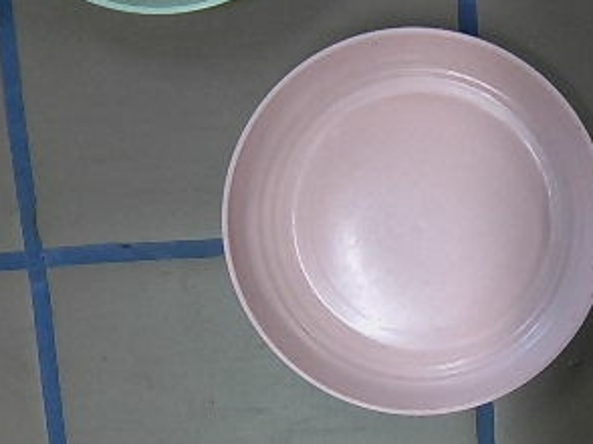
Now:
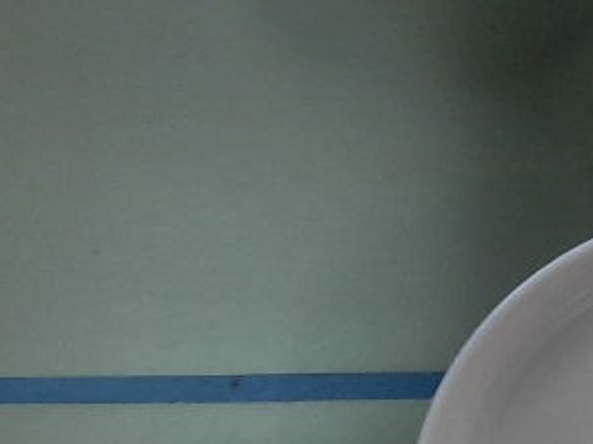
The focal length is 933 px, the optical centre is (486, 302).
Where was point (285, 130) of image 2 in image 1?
out of view
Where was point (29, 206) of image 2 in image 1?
[539, 109]
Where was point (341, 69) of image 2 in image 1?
out of view
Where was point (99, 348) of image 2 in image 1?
[580, 201]
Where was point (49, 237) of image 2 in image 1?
[552, 129]
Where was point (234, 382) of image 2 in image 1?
out of view
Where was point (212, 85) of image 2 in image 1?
out of view
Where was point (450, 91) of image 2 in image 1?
out of view
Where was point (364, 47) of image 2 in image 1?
out of view
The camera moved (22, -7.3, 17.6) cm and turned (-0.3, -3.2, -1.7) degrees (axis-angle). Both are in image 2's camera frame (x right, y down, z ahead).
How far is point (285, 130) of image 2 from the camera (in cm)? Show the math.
In image 1: out of view, so can't triangulate
Estimated depth ≈ 31.5 cm
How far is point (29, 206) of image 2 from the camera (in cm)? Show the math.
In image 1: (539, 109)
Lens distortion: small
With the camera's turn undone = (539, 109) rotated by (0.3, 3.2, 1.7) degrees = (597, 105)
Shift in x = 597 − 29 = 568 px
Pixels from centre = 597 − 486 = 111 px
Depth = (focal length × move right − pixels from centre × move ahead) ÷ shift = (933 × 22 − 111 × 17.6) ÷ 568 = (20526 − 1953.6) ÷ 568 = 18572.4 ÷ 568 = 32.7 cm
